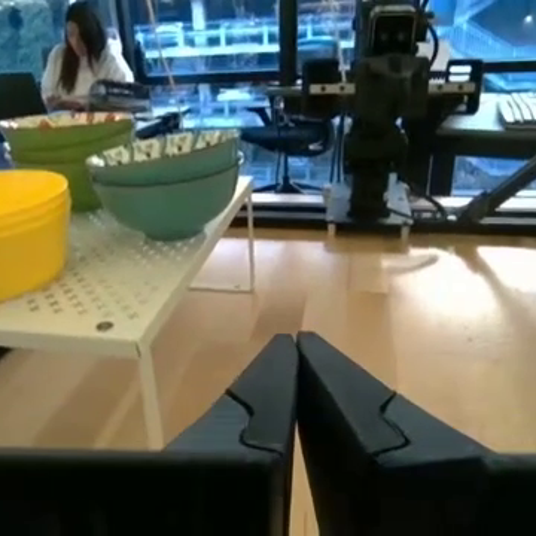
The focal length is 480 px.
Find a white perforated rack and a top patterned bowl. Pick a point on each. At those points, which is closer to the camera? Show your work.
White perforated rack: pixel (97, 313), depth ~ 27.7 cm
Top patterned bowl: pixel (64, 128), depth ~ 38.3 cm
Comparison: 27.7 < 38.3
Closer: white perforated rack
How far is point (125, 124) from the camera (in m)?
0.416
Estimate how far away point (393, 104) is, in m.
0.505
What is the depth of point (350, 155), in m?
0.685
